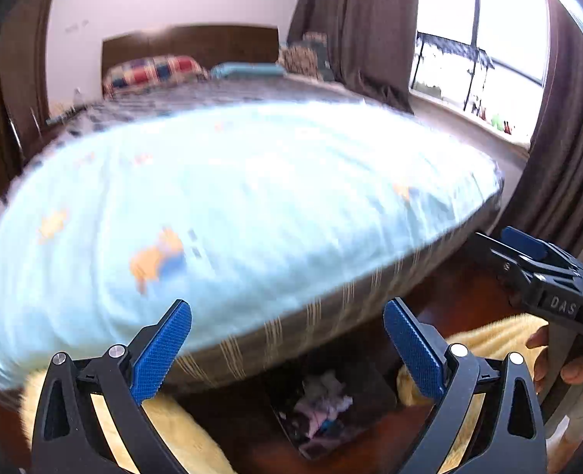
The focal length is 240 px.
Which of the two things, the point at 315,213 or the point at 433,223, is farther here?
the point at 433,223

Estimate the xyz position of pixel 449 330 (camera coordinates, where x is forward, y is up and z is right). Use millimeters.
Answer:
(673, -339, 574)

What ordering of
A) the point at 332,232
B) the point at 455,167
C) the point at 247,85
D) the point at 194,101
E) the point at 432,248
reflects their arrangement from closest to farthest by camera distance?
the point at 332,232, the point at 432,248, the point at 455,167, the point at 194,101, the point at 247,85

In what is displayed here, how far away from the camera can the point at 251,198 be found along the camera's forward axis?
9.05 inches

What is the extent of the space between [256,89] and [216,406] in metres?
1.122

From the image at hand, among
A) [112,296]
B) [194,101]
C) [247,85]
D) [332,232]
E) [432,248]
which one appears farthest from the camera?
[247,85]

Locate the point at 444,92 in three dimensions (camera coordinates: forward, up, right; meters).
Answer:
(1.174, 1.001, 1.069)

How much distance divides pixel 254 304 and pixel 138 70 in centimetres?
158.6

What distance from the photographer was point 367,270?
22.3 cm

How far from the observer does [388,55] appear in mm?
1026

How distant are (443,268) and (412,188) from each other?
842mm

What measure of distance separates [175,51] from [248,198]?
73.51 inches

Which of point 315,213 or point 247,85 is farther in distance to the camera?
point 247,85

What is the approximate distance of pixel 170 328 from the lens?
0.282ft

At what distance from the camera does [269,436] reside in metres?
0.394

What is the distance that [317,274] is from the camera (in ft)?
0.649

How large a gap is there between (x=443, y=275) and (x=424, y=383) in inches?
40.64

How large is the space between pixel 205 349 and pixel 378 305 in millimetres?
226

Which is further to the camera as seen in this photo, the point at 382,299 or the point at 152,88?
the point at 152,88

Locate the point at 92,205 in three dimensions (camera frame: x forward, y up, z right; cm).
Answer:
(19.8, 3.5, -22.5)

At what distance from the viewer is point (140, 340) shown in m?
0.070

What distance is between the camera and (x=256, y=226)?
8.00 inches

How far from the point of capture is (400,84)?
1.081m
